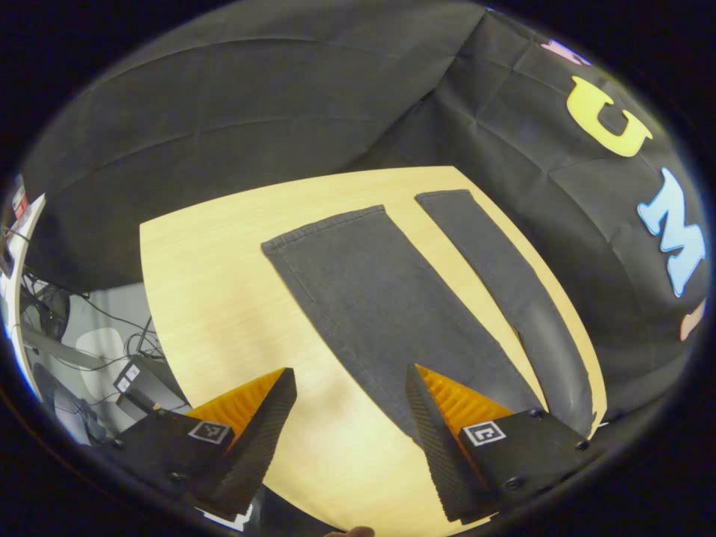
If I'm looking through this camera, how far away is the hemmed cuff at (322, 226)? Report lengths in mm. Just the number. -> 358
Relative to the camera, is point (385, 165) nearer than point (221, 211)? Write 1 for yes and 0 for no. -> 0
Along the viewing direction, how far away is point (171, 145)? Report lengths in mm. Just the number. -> 481
